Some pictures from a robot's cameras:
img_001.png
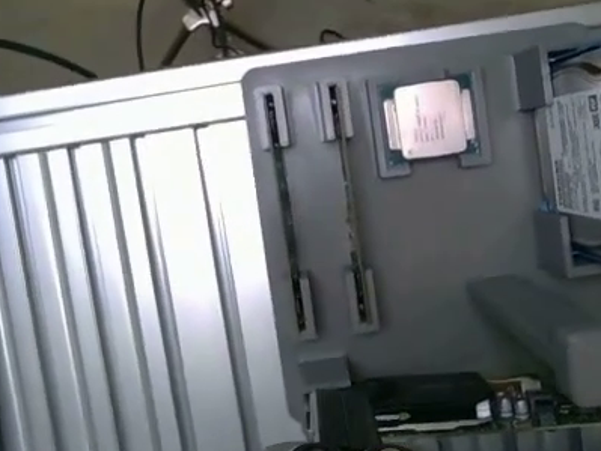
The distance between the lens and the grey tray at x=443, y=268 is 359 millimetres.
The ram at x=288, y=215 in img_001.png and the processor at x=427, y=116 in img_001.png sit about 98 millimetres from each other.
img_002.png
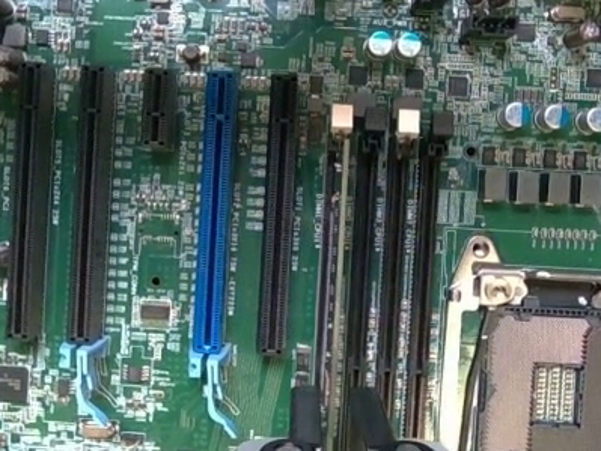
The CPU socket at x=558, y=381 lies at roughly 202 millimetres from the camera.
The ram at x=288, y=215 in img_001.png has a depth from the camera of 351 millimetres.
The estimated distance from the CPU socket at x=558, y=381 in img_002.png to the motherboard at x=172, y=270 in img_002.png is 134 millimetres.
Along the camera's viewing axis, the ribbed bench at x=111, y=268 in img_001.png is 366 millimetres out.
